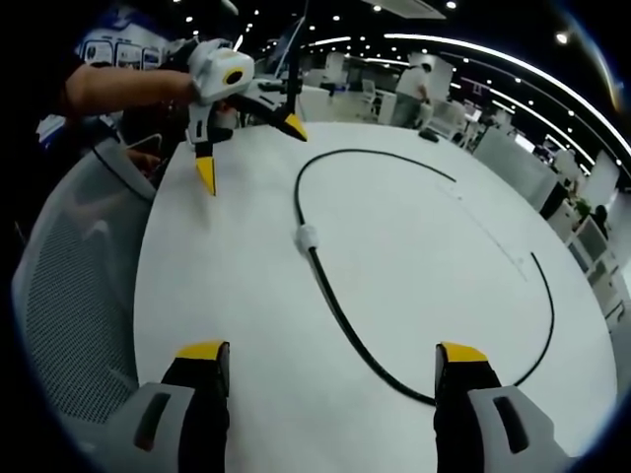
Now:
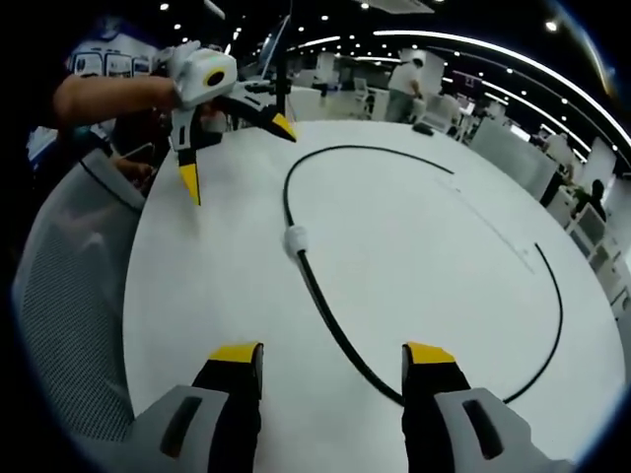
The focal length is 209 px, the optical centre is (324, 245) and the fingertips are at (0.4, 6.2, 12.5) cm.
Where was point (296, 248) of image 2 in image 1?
[307, 245]
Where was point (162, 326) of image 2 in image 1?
[171, 316]
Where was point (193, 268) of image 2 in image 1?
[205, 259]
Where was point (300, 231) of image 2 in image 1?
[311, 229]
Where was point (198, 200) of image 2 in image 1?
[214, 192]
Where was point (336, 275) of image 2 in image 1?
[344, 273]
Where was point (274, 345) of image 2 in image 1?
[280, 340]
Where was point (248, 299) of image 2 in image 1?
[260, 292]
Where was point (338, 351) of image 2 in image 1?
[348, 346]
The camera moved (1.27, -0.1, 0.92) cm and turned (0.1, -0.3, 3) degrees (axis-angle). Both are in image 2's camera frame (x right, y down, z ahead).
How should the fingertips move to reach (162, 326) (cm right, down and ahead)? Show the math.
Match in image 1: (171, 316)
Lens distortion: too large to triangulate
Depth by eye ≈ 14.5 cm
Right of the camera ≈ -15.6 cm
Down from the camera ≈ 7.9 cm
From the fingertips = (right, down, depth) − fingertips = (-15.6, 7.9, 14.5) − (0.4, 6.2, 12.5) = (-16.0, 1.7, 2.0) cm
Would closing now pinch that exact spot? no
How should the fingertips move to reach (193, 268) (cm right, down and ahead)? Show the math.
Match in image 1: (205, 259)
Lens distortion: too large to triangulate
Depth by eye ≈ 19.7 cm
Right of the camera ≈ -14.4 cm
Down from the camera ≈ 2.6 cm
From the fingertips = (right, down, depth) − fingertips = (-14.4, 2.6, 19.7) − (0.4, 6.2, 12.5) = (-14.8, -3.6, 7.2) cm
Would closing now pinch that exact spot? no
